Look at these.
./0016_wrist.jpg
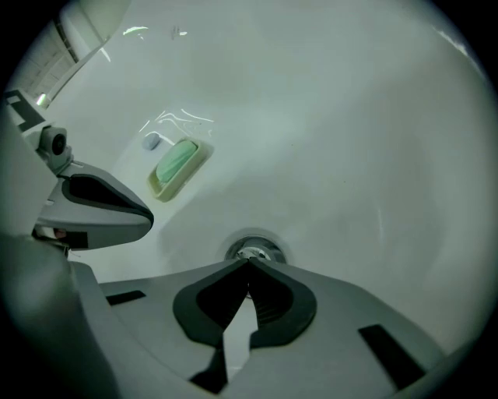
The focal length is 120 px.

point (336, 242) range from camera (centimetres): 11.5
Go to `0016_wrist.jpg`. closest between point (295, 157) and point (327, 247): point (327, 247)
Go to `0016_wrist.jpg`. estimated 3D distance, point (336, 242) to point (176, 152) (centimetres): 27.0
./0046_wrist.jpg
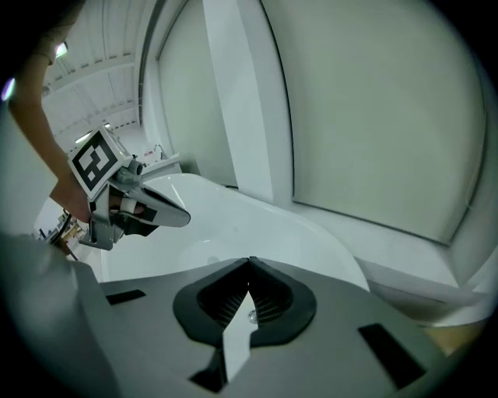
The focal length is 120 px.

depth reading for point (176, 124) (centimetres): 115.2
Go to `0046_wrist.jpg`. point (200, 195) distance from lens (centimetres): 72.1
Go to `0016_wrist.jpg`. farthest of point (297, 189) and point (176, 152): point (176, 152)
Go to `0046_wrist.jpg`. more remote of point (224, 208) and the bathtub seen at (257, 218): point (224, 208)
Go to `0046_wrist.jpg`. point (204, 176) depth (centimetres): 116.5
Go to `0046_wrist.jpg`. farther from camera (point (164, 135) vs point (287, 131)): point (164, 135)
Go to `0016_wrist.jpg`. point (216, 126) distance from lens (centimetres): 20.1
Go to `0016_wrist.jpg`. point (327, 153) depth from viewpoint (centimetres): 13.9
